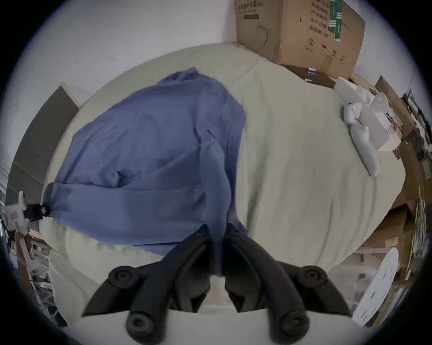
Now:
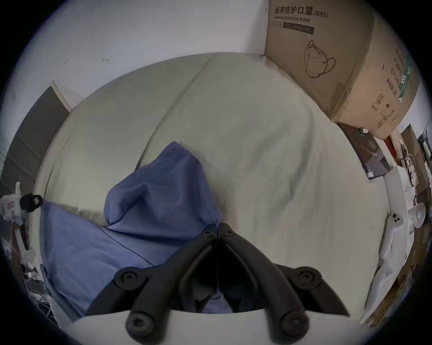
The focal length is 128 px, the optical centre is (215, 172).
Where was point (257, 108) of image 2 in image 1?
[224, 62]
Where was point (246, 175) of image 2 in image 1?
[217, 77]
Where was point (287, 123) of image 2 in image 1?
[240, 65]
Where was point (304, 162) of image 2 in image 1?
[248, 73]
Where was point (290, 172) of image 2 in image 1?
[239, 75]
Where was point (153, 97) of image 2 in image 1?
[165, 69]
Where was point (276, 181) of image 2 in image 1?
[231, 77]
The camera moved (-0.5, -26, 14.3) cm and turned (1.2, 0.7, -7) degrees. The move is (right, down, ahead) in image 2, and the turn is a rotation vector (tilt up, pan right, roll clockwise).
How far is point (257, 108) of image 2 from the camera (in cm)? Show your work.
Match in image 1: (224, 62)
Lens distortion: too large to triangulate
Depth by eye ≈ 21.6 cm
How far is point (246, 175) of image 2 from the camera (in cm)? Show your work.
Match in image 1: (217, 77)
Lens distortion: too large to triangulate
Depth by eye ≈ 15.5 cm
